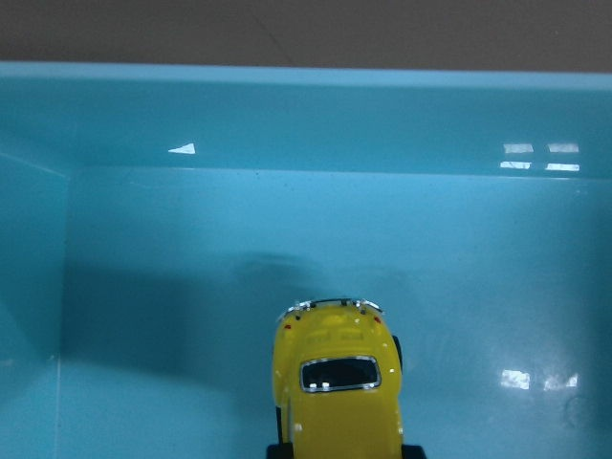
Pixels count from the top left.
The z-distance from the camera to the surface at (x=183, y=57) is 220 millimetres.
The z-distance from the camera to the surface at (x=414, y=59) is 215 millimetres.
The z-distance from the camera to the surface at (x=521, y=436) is 203 millimetres.
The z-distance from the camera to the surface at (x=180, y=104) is 136 millimetres.
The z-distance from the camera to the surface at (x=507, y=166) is 196 millimetres.
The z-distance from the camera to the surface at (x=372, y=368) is 136 millimetres.
